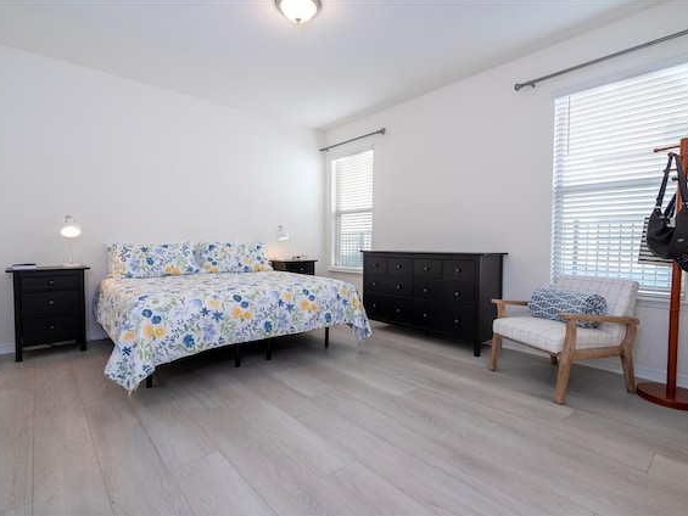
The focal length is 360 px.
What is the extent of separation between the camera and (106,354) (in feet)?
10.2

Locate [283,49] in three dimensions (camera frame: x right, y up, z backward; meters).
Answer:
(-0.53, 1.82, -3.12)

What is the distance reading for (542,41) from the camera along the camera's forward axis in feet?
10.0

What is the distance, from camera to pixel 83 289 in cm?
315

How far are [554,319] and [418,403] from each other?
127cm

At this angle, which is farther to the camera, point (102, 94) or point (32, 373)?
point (102, 94)

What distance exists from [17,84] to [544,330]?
4762mm

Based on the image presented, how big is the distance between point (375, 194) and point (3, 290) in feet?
12.9

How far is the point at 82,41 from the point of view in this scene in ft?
9.82

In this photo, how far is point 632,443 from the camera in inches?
71.6

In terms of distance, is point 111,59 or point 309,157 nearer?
point 111,59

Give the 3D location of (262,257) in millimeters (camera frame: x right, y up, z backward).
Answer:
(-974, 8, -4252)

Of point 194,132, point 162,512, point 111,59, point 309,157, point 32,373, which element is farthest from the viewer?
point 309,157

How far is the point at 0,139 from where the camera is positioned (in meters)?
3.07

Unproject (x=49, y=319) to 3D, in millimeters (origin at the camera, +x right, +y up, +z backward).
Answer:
(-2530, -527, -3024)

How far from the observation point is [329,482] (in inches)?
58.8

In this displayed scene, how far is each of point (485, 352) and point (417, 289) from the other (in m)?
0.86

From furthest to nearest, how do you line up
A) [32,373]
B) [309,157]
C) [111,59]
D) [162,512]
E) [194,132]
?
1. [309,157]
2. [194,132]
3. [111,59]
4. [32,373]
5. [162,512]

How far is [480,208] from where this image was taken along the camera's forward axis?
143 inches

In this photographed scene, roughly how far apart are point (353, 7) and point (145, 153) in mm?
2648

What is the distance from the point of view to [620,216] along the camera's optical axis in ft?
9.27

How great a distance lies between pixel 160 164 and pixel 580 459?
4347 millimetres

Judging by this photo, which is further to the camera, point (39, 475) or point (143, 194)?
point (143, 194)
